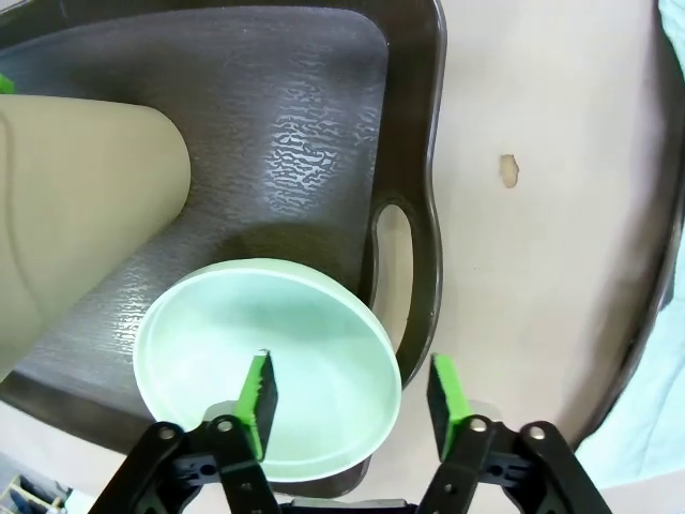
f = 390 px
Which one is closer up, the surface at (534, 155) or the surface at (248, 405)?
The surface at (248, 405)
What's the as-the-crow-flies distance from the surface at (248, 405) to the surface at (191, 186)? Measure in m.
0.111 m
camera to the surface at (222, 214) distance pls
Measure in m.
0.179 m
